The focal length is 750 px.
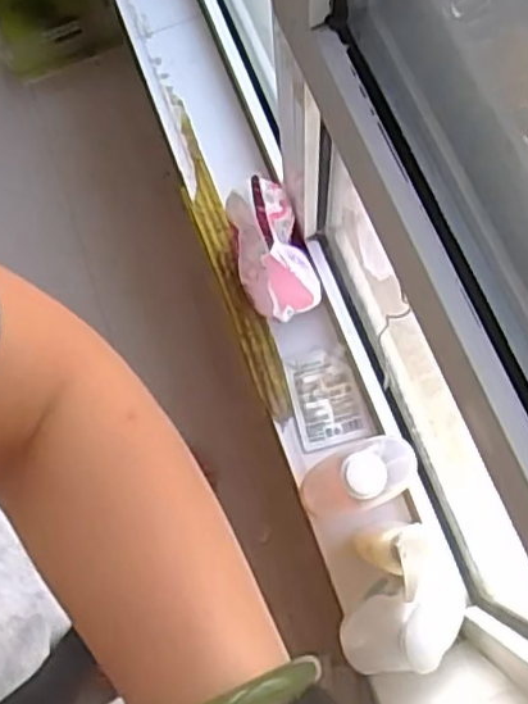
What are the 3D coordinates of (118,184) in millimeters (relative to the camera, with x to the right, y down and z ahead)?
(-307, -354, 1547)

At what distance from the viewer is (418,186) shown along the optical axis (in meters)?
0.414

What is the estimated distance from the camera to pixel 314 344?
0.980 m

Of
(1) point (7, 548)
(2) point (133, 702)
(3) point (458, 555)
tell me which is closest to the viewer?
(2) point (133, 702)

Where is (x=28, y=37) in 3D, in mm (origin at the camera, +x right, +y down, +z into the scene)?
(-476, -633, 1446)

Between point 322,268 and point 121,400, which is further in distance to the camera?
point 322,268

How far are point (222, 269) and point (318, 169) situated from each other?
0.260m

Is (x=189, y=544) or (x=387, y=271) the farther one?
(x=387, y=271)

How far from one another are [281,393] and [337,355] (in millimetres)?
87

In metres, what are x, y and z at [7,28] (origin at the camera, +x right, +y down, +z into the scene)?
(-0.529, -0.662, 1.468)

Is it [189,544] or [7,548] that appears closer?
[189,544]

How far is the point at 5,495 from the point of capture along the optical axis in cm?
29.5

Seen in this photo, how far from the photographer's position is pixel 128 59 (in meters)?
1.460

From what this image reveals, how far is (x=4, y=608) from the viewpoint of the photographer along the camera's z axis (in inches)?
16.27

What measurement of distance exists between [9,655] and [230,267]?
26.27 inches

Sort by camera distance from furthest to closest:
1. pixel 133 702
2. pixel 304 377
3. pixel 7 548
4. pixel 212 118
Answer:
1. pixel 212 118
2. pixel 304 377
3. pixel 7 548
4. pixel 133 702

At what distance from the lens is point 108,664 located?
272 mm

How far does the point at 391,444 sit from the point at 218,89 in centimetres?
62.9

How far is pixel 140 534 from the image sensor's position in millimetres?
274

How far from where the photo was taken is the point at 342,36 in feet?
1.441

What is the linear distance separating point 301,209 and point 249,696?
2.466ft

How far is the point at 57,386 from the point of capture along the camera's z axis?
27.4cm

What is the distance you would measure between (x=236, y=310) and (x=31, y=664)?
2.063ft
